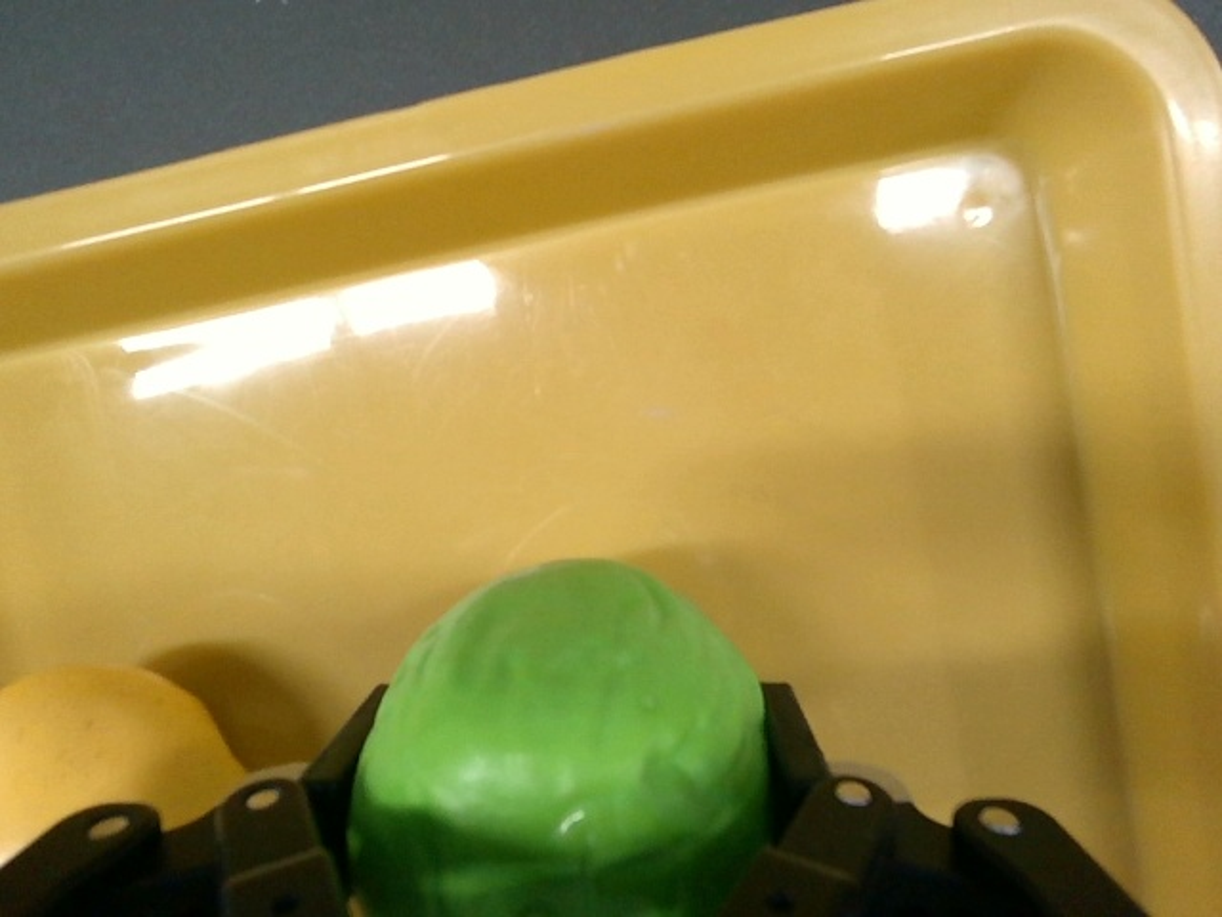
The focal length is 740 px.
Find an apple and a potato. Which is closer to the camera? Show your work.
Apple: at (564, 734), depth ~ 10.7 cm
Potato: at (96, 755), depth ~ 14.3 cm
Compare the depths: 10.7 < 14.3
Closer to the camera: apple
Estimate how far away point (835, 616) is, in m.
0.179
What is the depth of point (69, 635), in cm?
18.6
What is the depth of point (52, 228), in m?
0.156
